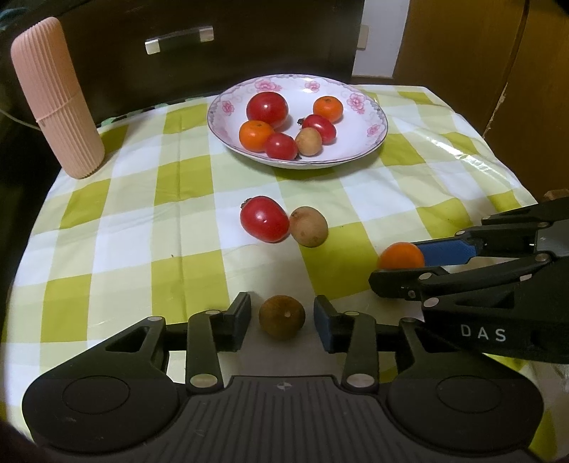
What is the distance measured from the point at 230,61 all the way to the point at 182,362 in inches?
14.82

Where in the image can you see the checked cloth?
[178, 221]

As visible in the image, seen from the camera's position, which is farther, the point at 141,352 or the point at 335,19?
the point at 335,19

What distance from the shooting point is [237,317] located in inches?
4.41

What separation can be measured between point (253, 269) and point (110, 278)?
0.375 ft

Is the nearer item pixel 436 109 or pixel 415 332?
pixel 415 332

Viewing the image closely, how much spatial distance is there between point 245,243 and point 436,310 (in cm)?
14.1

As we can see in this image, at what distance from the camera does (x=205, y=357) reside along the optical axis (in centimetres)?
7.2

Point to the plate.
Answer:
[356,157]

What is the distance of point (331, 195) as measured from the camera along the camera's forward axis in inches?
8.91

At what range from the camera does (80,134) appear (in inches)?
7.96

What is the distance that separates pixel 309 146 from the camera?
0.748 feet

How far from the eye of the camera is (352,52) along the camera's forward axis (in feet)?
1.15

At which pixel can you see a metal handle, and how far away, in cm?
(180, 39), 25.1 cm

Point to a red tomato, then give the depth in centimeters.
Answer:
(264, 219), 18.1 centimeters

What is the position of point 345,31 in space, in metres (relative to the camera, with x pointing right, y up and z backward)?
(0.099, 0.329, -0.315)

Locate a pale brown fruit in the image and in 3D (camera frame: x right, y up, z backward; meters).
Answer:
(308, 226), at (0.018, 0.010, -0.182)

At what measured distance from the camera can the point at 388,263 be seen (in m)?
0.16

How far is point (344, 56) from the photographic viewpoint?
0.35 metres

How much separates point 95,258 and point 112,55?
0.918ft

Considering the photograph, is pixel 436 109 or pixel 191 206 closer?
pixel 191 206

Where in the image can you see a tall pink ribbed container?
(57, 100)

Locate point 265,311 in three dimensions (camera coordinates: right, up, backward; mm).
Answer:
(-10, -39, -143)
